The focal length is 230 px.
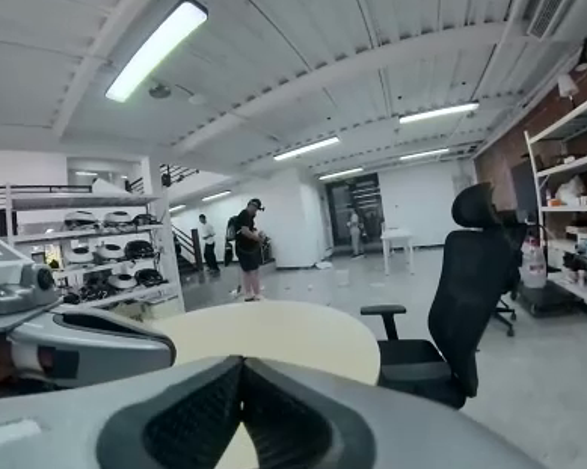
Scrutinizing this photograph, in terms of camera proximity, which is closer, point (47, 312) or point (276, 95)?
point (47, 312)

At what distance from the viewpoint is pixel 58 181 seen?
4926 mm

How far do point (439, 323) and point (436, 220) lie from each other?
577.5cm

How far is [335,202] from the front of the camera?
19.941 ft

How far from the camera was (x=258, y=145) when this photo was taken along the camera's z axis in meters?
4.24

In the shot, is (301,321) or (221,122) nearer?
(301,321)

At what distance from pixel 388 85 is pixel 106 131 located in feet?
12.70

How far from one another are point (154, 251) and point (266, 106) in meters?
2.32

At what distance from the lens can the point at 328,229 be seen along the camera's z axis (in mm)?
6087

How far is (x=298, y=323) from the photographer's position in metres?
0.85

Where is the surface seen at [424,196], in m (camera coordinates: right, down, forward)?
(3.436, -0.993, 5.768)

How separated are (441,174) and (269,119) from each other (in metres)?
4.79

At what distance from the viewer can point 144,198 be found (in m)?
2.54

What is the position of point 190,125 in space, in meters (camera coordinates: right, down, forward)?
(-1.430, -1.623, 2.934)

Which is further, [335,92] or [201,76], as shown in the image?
[335,92]

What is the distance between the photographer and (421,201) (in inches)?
228.40

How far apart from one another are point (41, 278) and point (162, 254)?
3.02 m

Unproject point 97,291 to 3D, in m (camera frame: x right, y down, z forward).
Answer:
(-2.117, 0.617, 1.853)

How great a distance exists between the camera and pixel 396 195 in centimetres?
595.7

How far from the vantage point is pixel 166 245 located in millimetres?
2784

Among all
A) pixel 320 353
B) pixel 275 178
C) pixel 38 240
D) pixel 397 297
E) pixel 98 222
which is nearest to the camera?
pixel 320 353

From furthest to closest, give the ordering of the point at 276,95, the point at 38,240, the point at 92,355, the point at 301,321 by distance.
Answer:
1. the point at 276,95
2. the point at 38,240
3. the point at 301,321
4. the point at 92,355

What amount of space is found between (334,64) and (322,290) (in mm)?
3289
